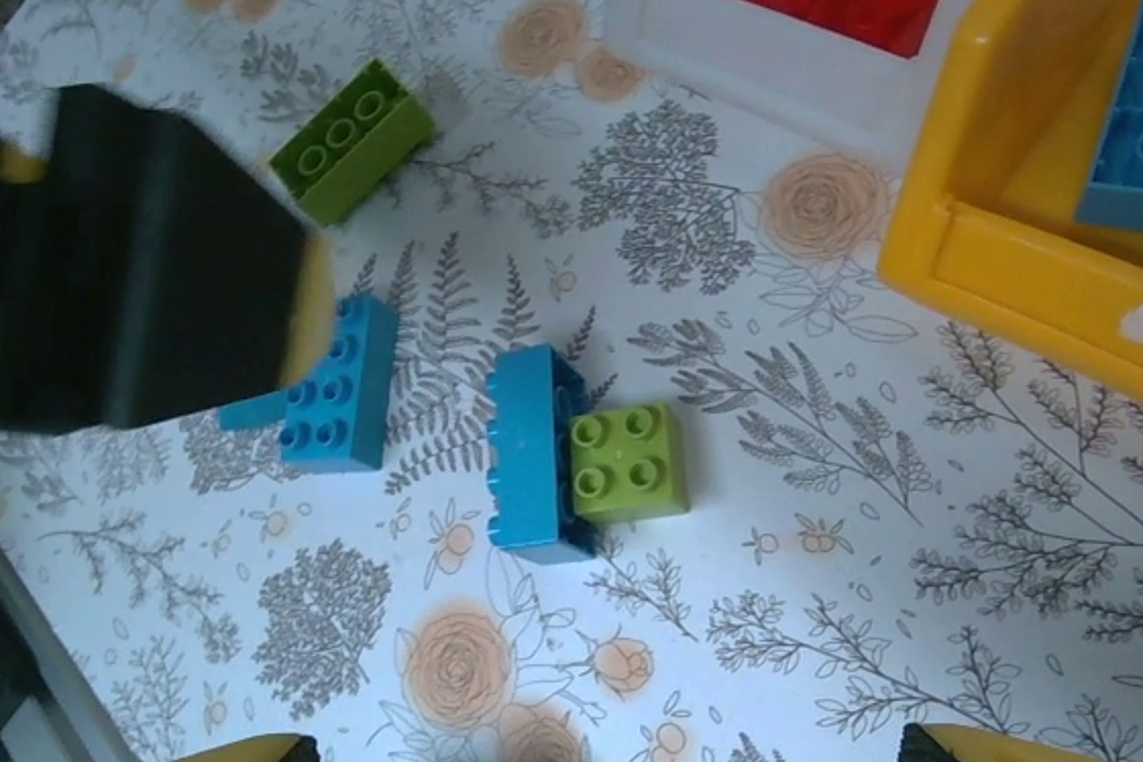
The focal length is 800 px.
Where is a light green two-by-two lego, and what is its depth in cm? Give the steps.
Location: (375, 123)
Endpoints: (320, 112), (383, 179)
Span in pixels = √((383 − 320)² + (179 − 112)²) = 92 px
Real span ≈ 3.9 cm
Depth = focal length × real span / span in pixels = 800 × 3.9 / 92 = 33.9 cm
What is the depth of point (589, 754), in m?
0.24
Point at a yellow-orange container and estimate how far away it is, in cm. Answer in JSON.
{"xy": [987, 245], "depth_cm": 19.9}
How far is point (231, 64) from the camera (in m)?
0.39
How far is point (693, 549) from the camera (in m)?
0.25
